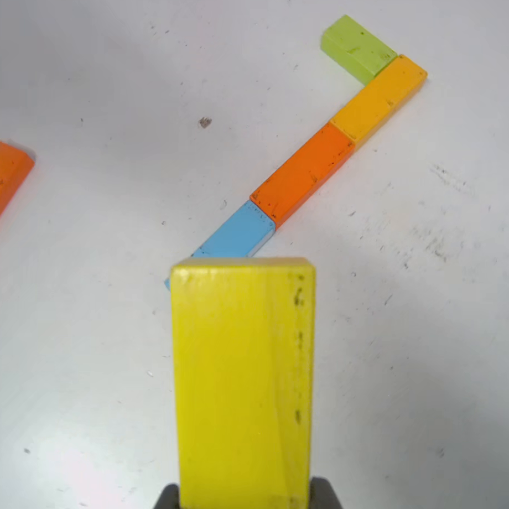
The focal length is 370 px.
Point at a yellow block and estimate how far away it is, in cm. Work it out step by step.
Location: (242, 378)
Opposite edges: (177, 434), (311, 434)
Apparent size = 311 - 177 = 134 px
Physical size ~ 2.8 cm
Distance from the camera = focal length * physical size / apparent size = 370 * 2.8 / 134 = 7.7 cm
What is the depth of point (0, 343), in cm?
25.9
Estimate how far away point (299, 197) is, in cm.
27.9
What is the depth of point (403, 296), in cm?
26.6
